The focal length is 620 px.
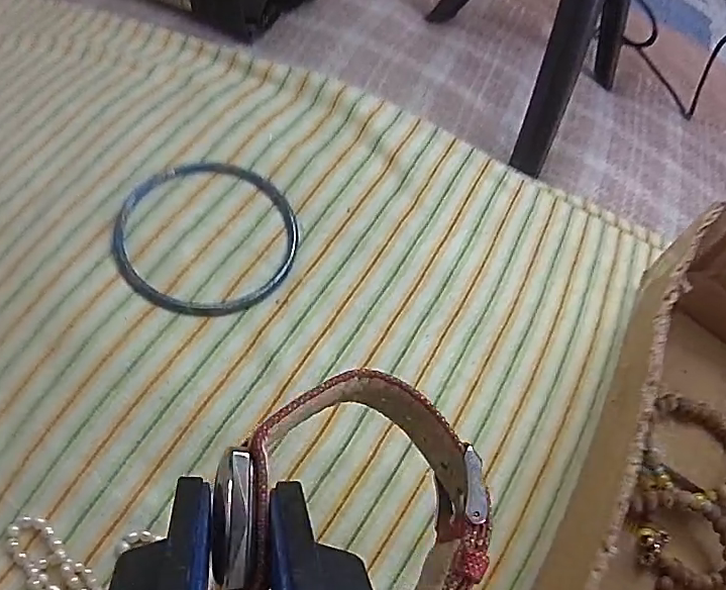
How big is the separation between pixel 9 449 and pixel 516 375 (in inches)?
7.13

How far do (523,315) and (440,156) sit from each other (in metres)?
0.083

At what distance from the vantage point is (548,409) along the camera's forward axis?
22.3cm

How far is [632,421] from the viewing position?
164mm

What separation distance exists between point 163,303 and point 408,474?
10.4 centimetres

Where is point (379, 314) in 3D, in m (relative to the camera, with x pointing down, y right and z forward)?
(0.007, 0.006, 0.230)

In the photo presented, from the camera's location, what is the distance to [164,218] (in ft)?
0.759

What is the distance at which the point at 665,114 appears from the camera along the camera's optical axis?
35.4 cm

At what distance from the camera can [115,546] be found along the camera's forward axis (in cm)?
16.7

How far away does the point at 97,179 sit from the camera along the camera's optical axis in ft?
0.772

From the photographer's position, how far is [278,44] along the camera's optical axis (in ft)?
1.008

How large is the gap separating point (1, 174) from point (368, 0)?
23.3 centimetres

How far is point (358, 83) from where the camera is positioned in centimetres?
30.1

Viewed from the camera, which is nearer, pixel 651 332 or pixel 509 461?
pixel 651 332

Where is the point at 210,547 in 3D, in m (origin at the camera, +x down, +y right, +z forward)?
(0.045, -0.026, 0.102)

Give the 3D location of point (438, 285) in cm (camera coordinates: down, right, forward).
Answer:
(-0.4, 3.0, 24.1)

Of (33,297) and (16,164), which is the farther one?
(16,164)

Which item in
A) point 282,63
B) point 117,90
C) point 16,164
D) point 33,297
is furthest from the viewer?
point 282,63

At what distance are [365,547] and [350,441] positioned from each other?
0.116 ft

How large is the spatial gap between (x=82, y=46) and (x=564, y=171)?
25.0 cm

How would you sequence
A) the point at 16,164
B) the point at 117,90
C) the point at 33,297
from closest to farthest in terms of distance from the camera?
the point at 33,297 < the point at 16,164 < the point at 117,90

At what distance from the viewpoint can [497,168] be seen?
283 millimetres

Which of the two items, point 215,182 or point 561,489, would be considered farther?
point 215,182
